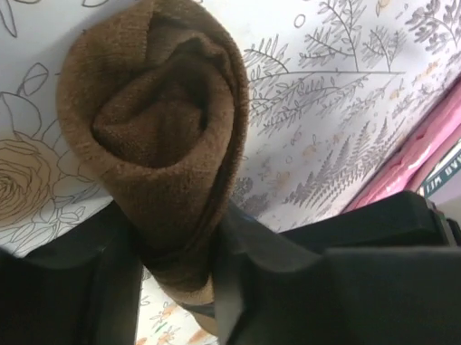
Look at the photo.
the brown cloth napkin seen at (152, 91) depth (from camera): 4.2 in.
